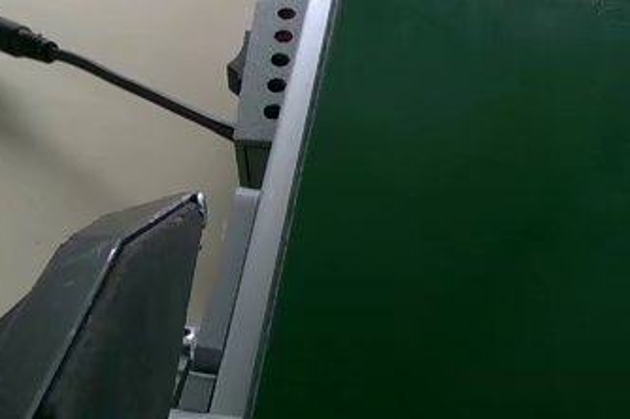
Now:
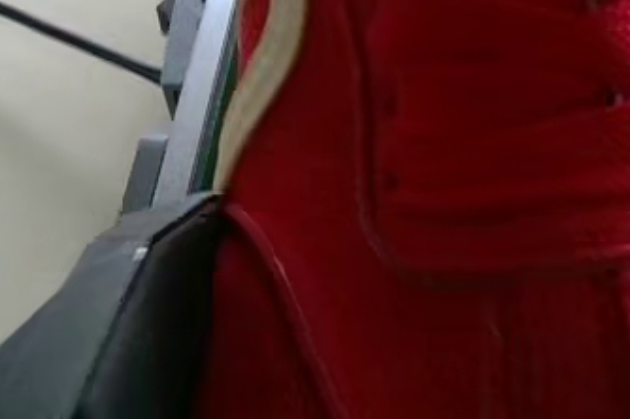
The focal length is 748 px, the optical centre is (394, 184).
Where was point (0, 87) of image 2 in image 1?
[76, 136]
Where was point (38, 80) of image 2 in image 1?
[112, 130]
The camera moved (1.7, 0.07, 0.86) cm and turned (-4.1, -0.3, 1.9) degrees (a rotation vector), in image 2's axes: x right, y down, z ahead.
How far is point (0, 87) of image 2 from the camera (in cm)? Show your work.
Match in image 1: (76, 136)
Lens distortion: small
Corrected for the turn = (76, 136) rotated by (4.1, 0.3, -1.9) degrees = (76, 93)
Shift in x = 76 - 0 = 76 px
Pixels from centre = 76 - 394 = -318 px
Depth = (focal length * move right - pixels from centre * move ahead) / shift = (748 * 1.7 - (-318) * 0.86) / 76 = (1271.6 - (-273.48)) / 76 = 1545.08 / 76 = 20.3 cm
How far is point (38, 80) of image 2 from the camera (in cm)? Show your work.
Match in image 1: (112, 130)
Lens distortion: small
Corrected for the turn = (112, 130) rotated by (4.1, 0.3, -1.9) degrees = (112, 85)
Shift in x = 112 - 38 = 74 px
Pixels from centre = 112 - 394 = -282 px
Depth = (focal length * move right - pixels from centre * move ahead) / shift = (748 * 1.7 - (-282) * 0.86) / 74 = (1271.6 - (-242.52)) / 74 = 1514.12 / 74 = 20.5 cm
